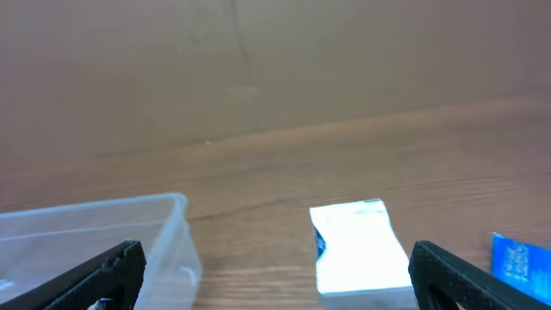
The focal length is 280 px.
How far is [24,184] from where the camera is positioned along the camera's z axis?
2.120ft

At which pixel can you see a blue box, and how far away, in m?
(521, 257), 0.229 m

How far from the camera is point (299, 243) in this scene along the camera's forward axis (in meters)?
0.331

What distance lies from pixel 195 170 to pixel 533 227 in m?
0.490

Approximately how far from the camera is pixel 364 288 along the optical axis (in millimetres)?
225

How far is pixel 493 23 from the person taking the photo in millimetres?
509

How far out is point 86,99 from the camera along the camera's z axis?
2.096 feet

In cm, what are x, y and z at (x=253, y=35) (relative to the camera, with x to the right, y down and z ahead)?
(-3.8, -23.3, 55.1)

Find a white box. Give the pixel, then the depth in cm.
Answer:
(357,248), 26.0 cm

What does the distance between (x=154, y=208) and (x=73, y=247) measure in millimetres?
141

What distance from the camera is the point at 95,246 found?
0.339 meters

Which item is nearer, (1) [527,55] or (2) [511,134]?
(2) [511,134]

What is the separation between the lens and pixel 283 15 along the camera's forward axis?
53.0cm

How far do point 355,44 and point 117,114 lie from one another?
54.9 centimetres

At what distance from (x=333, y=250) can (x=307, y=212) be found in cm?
11.1

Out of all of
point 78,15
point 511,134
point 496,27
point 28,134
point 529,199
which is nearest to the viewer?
point 529,199

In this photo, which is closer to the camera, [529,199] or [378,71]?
[529,199]

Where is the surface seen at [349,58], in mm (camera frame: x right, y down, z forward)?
(154, -189, 557)

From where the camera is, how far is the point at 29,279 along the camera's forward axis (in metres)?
0.364
